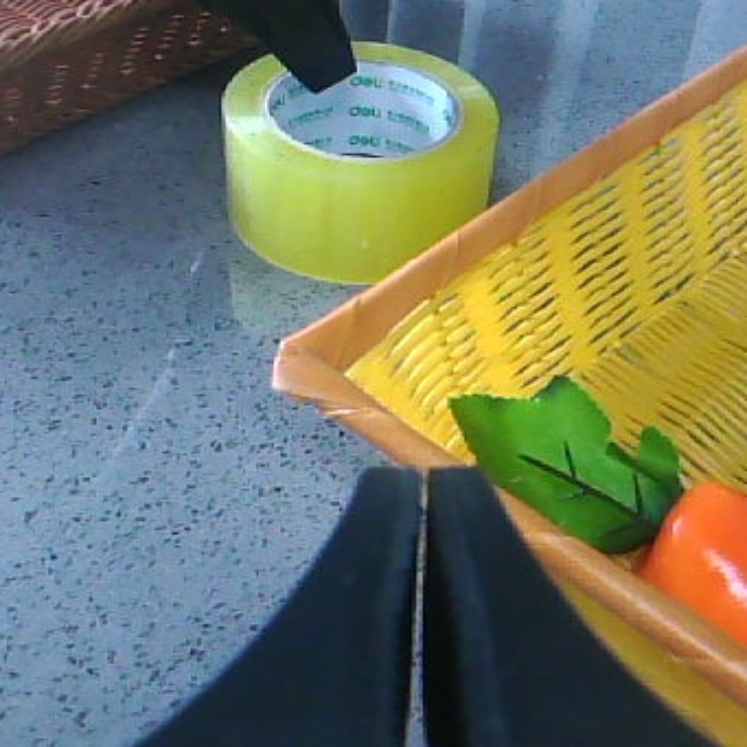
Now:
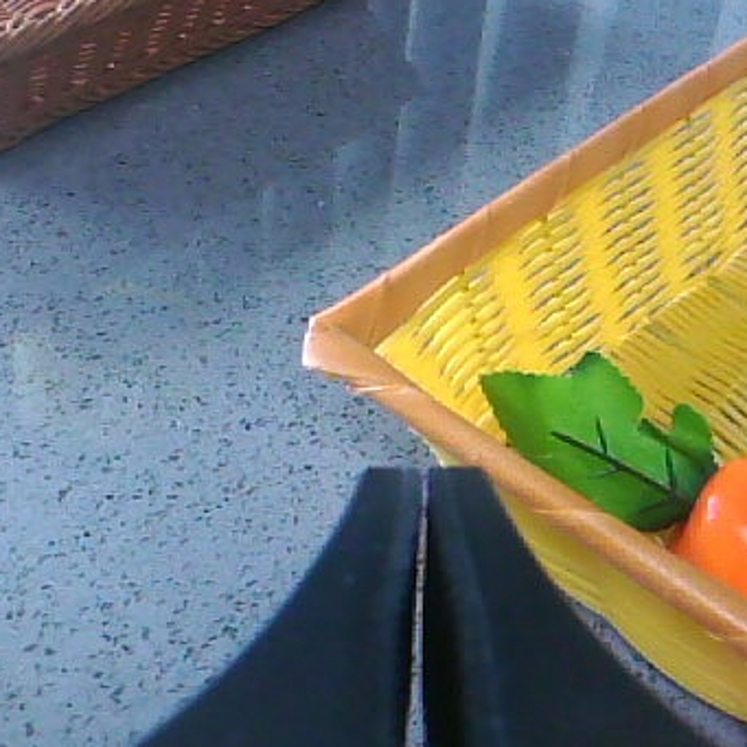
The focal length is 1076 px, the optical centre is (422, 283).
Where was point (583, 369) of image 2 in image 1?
[552, 392]
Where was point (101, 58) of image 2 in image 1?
[76, 78]
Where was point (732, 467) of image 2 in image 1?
[699, 490]
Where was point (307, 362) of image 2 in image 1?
[278, 385]
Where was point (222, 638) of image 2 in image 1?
[188, 661]
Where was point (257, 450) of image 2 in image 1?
[226, 471]
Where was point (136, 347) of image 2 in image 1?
[107, 368]
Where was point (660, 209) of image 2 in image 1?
[630, 233]
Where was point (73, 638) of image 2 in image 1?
[37, 661]
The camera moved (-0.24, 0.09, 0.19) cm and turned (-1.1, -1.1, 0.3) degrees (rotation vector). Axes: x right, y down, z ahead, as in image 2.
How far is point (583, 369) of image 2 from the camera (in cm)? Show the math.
Same point in image 1: (552, 392)
Lens distortion: small
Without the rotation = (552, 392) rotated by (1.1, 1.1, -0.3) degrees = (573, 371)
Shift in x = 573 - 583 = -10 px
Pixels from centre = 573 - 422 = 151 px
Depth = (focal length * move right - pixels from centre * move ahead) / shift = (1076 * (-0.24) - 151 * 0.19) / (-10) = (-258.24 - 28.69) / (-10) = -286.93 / (-10) = 28.7 cm
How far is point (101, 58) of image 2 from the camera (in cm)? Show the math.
Same point in image 1: (76, 78)
Lens distortion: small
Without the rotation = (76, 78) rotated by (1.1, 1.1, -0.3) degrees = (96, 60)
Shift in x = 96 - 101 = -5 px, too small to triangulate
Depth ~ 46.0 cm
